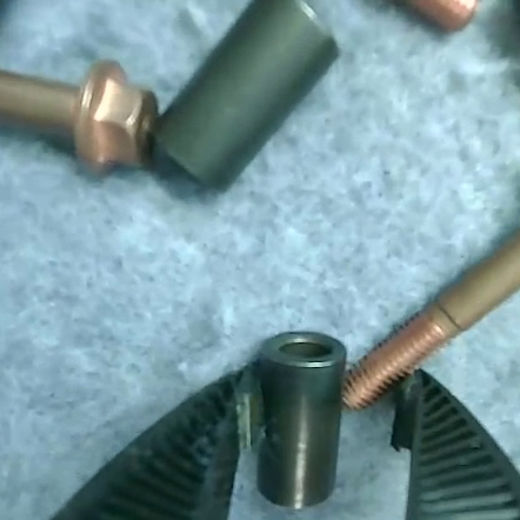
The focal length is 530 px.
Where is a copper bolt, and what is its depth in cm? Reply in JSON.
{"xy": [513, 265], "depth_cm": 10.9}
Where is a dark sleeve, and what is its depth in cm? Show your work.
Location: (300, 425)
Edges: (287, 508), (301, 332)
Span in the image = √((301 − 287)² + (508 − 332)²) = 177 px
Real span ≈ 3.7 cm
Distance from the camera = focal length × real span ÷ span in the image = 530 × 3.7 ÷ 177 = 11.1 cm
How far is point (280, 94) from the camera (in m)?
0.094
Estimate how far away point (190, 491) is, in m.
0.086
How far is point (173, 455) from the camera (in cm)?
9.2
